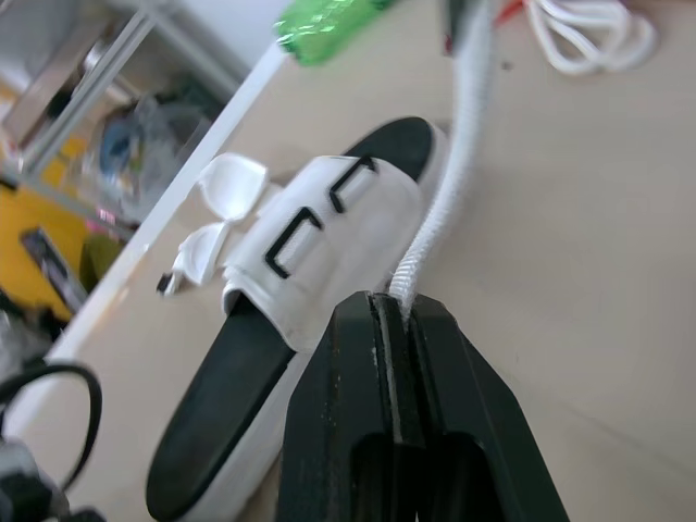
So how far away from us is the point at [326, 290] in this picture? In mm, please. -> From the viewpoint of this photo, the point at [326, 290] is 200 mm away.
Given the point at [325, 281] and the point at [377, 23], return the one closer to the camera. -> Of the point at [325, 281] and the point at [377, 23], the camera is closer to the point at [325, 281].
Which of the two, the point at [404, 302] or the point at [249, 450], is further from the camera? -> Comparing the point at [249, 450] and the point at [404, 302], the more distant object is the point at [249, 450].
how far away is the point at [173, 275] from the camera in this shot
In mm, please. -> The camera is separated from the point at [173, 275] by 403 mm.
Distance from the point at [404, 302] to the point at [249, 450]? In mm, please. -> The estimated distance from the point at [404, 302] to the point at [249, 450] is 153 mm.
